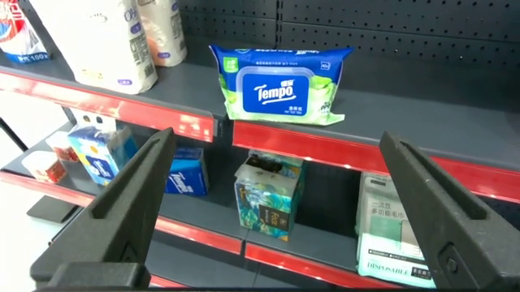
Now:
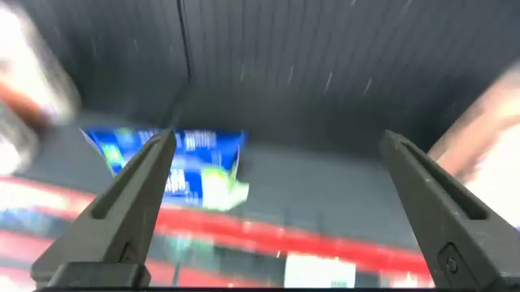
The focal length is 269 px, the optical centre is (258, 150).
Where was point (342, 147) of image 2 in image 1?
[431, 95]
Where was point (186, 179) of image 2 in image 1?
[294, 91]
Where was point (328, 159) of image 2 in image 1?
[419, 103]
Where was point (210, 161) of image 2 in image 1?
[319, 72]
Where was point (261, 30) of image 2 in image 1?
out of view
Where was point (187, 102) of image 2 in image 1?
hidden
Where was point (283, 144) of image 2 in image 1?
[371, 91]
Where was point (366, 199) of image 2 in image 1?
[468, 132]
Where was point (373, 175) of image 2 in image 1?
[470, 116]
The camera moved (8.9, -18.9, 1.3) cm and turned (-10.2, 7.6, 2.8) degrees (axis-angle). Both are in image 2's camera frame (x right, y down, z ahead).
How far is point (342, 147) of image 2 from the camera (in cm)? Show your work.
Same point in image 1: (431, 95)
Lens distortion: small
With the camera's turn undone = (431, 95) rotated by (10.2, -7.6, -2.8) degrees = (388, 41)
Parallax in y = 41 − 147 = -106 px
Pixels from centre = 41 − 150 = -109 px
Depth = (focal length × move down − pixels from centre × move ahead) ÷ parallax = (269 × (-18.9) − (-109) × 1.3) ÷ (-106) = (-5084.1 − (-141.7)) ÷ (-106) = -4942.4 ÷ (-106) = 46.6 cm
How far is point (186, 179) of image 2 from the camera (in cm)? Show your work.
Same point in image 1: (294, 91)
Lens distortion: small
With the camera's turn undone = (294, 91) rotated by (10.2, -7.6, -2.8) degrees = (255, 38)
Parallax in y = 38 − 179 = -141 px
Pixels from centre = 38 − 150 = -112 px
Depth = (focal length × move down − pixels from centre × move ahead) ÷ parallax = (269 × (-18.9) − (-112) × 1.3) ÷ (-141) = (-5084.1 − (-145.6)) ÷ (-141) = -4938.5 ÷ (-141) = 35.0 cm
